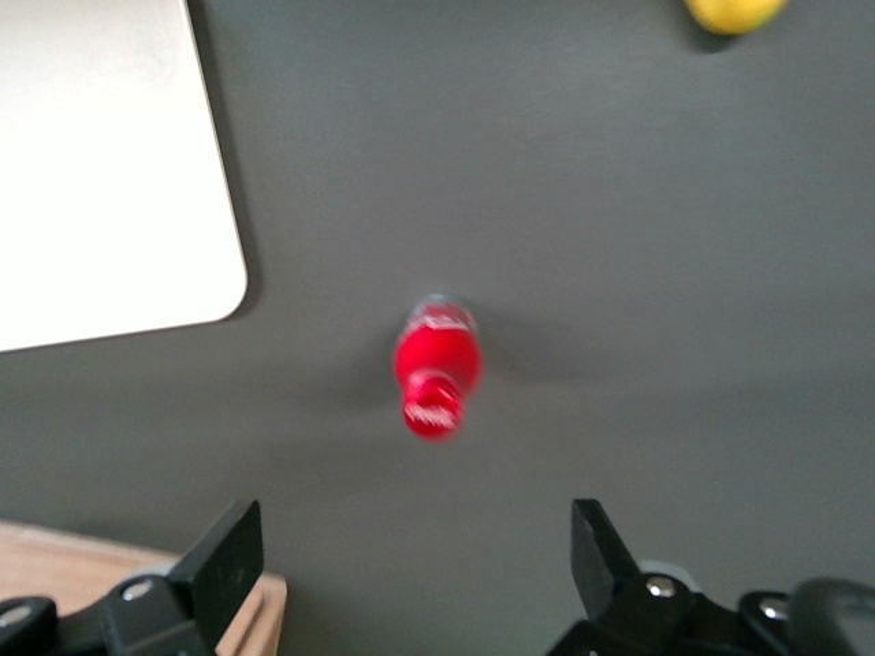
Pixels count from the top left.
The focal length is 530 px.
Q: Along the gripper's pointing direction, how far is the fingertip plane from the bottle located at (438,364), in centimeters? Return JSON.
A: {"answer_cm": 12.0}
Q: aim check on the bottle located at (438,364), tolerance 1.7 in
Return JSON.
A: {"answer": true}
